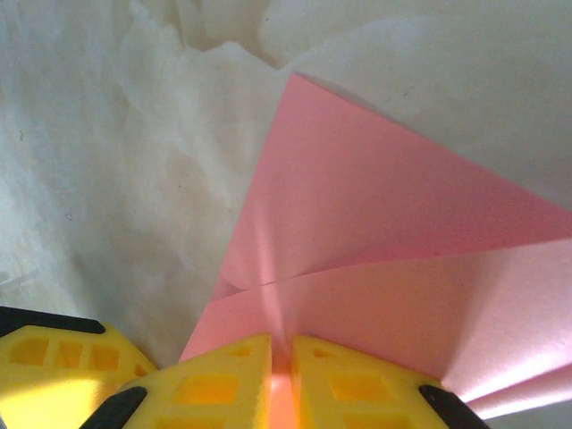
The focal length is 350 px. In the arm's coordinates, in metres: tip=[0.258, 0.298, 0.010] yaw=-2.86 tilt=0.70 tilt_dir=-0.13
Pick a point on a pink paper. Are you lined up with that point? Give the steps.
Pink paper: pixel (378, 245)
Spot straight below the gripper: (288, 351)
Offset right in the picture ≈ 0.023 m
Offset up in the picture ≈ 0.032 m
Picture right, in the arm's axes = (cos(yaw), sin(yaw)) = (cos(-2.86), sin(-2.86)) = (-0.961, -0.278)
Picture up, in the arm's axes = (-sin(yaw), cos(yaw)) = (0.278, -0.961)
Move = offset right × picture right + offset up × picture up = 0.023 × (-0.961, -0.278) + 0.032 × (0.278, -0.961) = (-0.013, -0.037) m
Target = tip + move = (0.258, 0.298) + (-0.013, -0.037) = (0.245, 0.261) m
Length of the move = √((-0.013)² + (-0.037)²) = 0.039 m
Lined up (within 0.02 m)? 0.039 ≥ 0.02, so no
